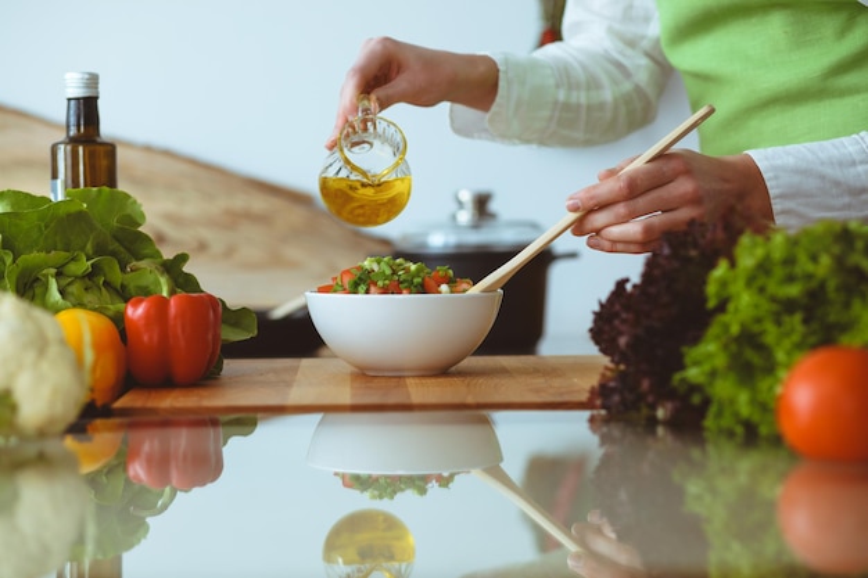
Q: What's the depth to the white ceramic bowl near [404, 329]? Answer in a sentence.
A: Relative to the camera, the white ceramic bowl near [404, 329] sits at a depth of 161 cm.
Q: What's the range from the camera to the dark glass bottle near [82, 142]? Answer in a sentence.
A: The distance between the camera and the dark glass bottle near [82, 142] comes out to 175 cm.
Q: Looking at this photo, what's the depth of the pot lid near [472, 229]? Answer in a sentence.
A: Looking through the camera, the pot lid near [472, 229] is about 236 cm away.
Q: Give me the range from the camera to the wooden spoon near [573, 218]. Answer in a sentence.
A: The photo places the wooden spoon near [573, 218] at a depth of 165 cm.
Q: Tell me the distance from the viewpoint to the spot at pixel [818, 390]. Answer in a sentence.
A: The distance between the lens and the spot at pixel [818, 390] is 118 cm.
